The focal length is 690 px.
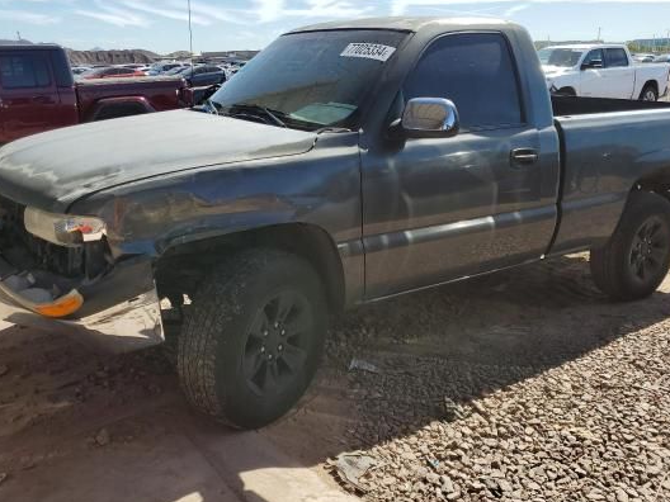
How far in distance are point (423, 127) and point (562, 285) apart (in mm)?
2644

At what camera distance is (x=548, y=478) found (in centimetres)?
292

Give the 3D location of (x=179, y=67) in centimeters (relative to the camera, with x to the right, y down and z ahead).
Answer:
(-721, -852, 3208)

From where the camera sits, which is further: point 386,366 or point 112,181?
point 386,366

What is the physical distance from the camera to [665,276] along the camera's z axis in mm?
5349

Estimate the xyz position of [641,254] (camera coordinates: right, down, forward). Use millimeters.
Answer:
(2198, 23, 4881)

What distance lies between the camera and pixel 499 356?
4.06m

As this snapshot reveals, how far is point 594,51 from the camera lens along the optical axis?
47.1 feet

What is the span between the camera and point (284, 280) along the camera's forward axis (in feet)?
10.3

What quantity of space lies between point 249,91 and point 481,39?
1.37 m

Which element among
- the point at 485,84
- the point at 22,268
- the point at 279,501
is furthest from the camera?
the point at 485,84

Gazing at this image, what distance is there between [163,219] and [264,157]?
1.80 feet

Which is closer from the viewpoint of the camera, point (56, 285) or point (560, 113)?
point (56, 285)

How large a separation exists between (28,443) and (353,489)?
1468 millimetres

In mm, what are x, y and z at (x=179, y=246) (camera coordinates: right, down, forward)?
(-665, -20, 2977)

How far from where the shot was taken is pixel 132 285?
275 cm

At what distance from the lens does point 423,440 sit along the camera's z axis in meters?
3.21

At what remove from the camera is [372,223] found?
11.1 ft

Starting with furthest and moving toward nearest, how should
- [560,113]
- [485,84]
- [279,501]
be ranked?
[560,113], [485,84], [279,501]

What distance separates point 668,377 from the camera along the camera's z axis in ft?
12.3

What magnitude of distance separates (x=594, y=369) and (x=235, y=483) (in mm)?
2151

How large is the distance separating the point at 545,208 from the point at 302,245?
1601 millimetres
